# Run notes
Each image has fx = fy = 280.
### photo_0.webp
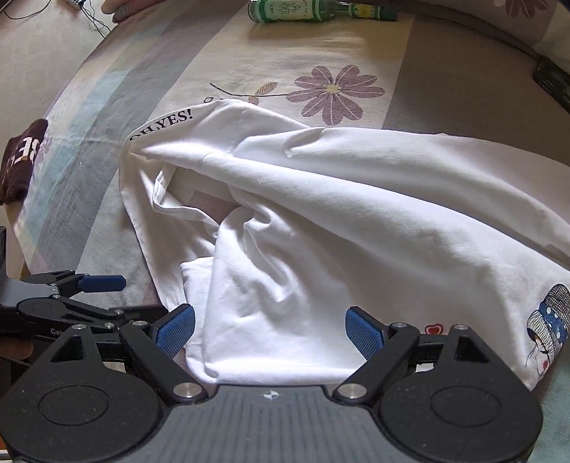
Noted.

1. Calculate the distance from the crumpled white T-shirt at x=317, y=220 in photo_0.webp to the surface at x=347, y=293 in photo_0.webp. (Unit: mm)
61
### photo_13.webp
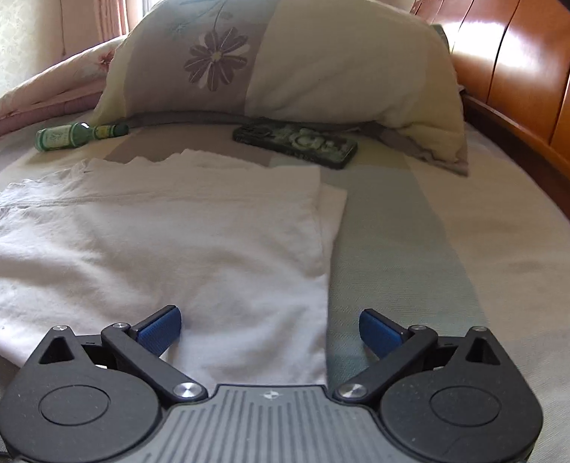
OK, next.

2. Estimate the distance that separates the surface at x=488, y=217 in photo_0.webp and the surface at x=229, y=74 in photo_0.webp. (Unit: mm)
372
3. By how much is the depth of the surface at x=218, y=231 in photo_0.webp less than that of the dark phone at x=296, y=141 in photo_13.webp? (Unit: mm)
79
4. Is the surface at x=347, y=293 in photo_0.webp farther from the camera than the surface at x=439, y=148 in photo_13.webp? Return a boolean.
False
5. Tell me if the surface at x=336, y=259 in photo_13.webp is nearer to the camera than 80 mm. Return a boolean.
False
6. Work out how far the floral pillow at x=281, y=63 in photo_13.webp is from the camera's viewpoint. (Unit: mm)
344
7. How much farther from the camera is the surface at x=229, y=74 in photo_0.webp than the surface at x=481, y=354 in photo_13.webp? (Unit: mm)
290
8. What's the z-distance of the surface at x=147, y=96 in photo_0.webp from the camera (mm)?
419
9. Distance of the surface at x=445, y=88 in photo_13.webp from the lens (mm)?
324
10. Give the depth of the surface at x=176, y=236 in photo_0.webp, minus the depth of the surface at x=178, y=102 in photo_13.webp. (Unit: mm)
-114
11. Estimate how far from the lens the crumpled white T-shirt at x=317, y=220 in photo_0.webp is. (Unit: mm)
211
